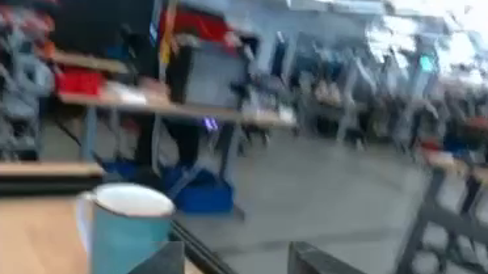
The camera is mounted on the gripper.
side offset from the gripper to the mug:
Left by 8.6 cm.
the mug ahead of fingertips along the tool axis:
32.2 cm.
